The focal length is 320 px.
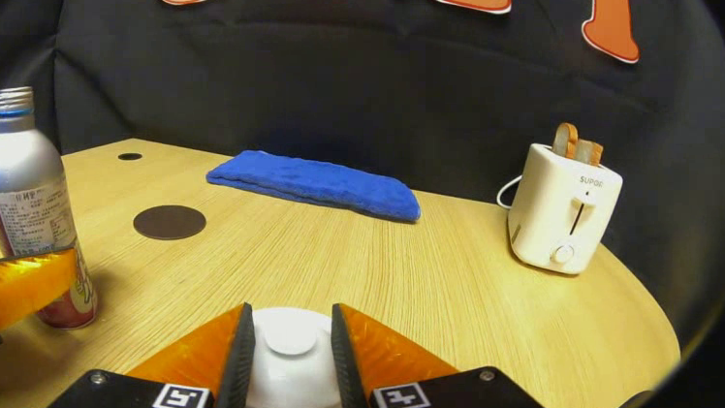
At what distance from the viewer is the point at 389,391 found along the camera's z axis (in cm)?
7.8

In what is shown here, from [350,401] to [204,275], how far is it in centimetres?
24.2

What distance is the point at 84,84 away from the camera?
0.55 meters

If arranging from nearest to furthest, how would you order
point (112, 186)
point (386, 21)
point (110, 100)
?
1. point (112, 186)
2. point (386, 21)
3. point (110, 100)

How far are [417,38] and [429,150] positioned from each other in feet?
0.76

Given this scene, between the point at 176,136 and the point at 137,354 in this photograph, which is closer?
the point at 137,354

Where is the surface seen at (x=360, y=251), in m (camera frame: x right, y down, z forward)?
(-0.001, 0.068, 0.389)

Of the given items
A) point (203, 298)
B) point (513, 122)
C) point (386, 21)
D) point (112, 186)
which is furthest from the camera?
point (513, 122)

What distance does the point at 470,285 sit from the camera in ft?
1.15

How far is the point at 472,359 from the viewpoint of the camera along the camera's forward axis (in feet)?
0.77

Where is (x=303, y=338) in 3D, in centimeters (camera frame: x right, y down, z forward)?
(-2.4, 7.3, 13.3)

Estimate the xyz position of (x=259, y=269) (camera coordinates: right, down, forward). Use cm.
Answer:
(-10.5, 8.1, 30.4)

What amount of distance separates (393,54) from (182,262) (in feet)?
1.58

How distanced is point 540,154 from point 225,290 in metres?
0.46

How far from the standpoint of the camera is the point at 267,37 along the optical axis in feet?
1.56

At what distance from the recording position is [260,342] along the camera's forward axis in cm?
12.9

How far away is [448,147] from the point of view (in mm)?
557

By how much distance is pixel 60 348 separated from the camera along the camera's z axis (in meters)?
0.12

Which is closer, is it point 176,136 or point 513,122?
point 513,122

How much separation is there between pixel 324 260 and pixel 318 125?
0.33 meters

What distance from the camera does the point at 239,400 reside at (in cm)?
8.0

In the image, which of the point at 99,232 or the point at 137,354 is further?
the point at 99,232

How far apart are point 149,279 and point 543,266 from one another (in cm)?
48.1
